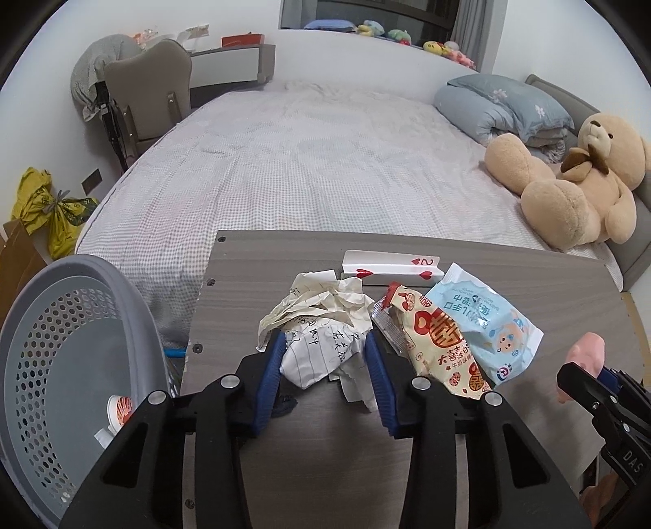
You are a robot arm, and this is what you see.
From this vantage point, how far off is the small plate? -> Not found
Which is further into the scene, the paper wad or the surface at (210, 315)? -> The surface at (210, 315)
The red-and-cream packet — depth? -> Around 153 mm
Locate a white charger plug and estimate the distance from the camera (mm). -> Not in the image
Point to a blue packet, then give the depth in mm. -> (486, 322), 154 mm
